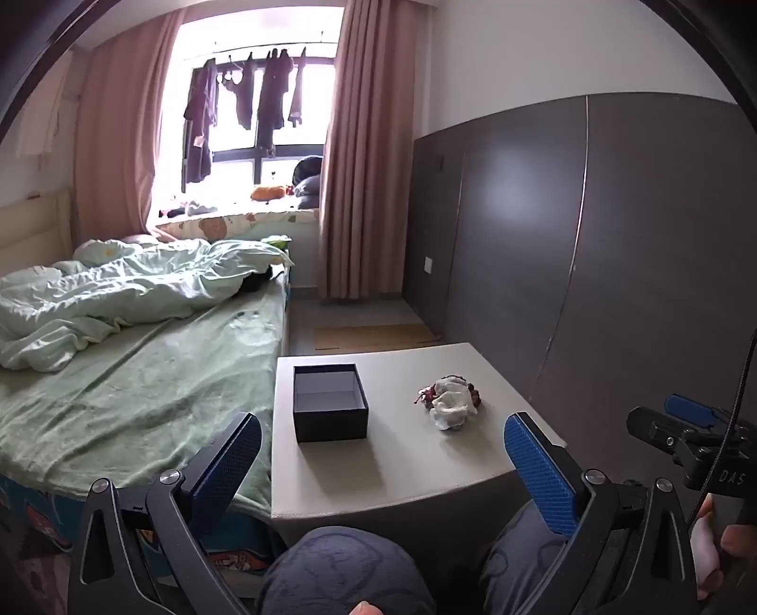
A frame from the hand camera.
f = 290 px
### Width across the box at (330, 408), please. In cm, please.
Roughly 10.7 cm.

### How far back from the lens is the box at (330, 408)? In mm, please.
Estimated at 393 mm.

